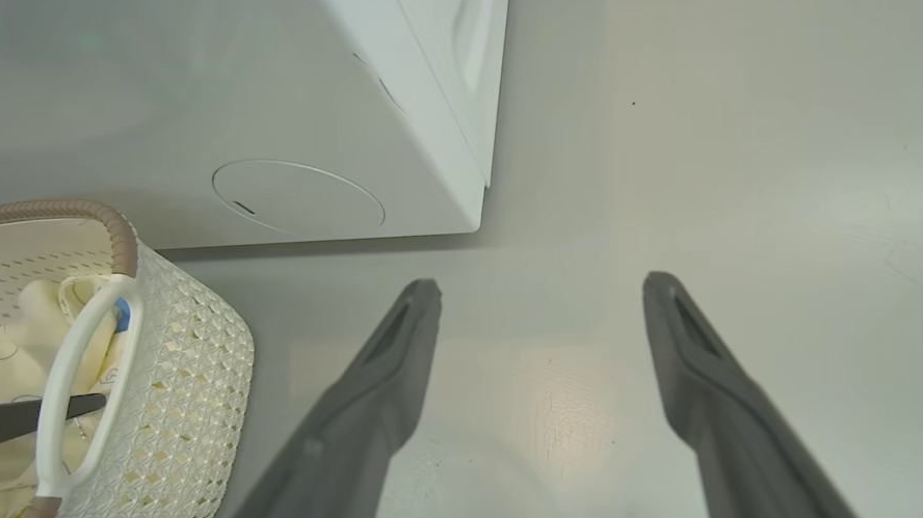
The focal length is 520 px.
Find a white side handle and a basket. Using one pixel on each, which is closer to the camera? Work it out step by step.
White side handle: pixel (60, 482), depth ≈ 21.6 cm
Basket: pixel (115, 513), depth ≈ 24.6 cm
Depths: 21.6 < 24.6
Closer: white side handle
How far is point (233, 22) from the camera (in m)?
0.20
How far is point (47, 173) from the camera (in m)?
0.31
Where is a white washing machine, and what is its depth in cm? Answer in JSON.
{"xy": [204, 53], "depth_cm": 21.1}
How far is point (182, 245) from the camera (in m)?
0.40
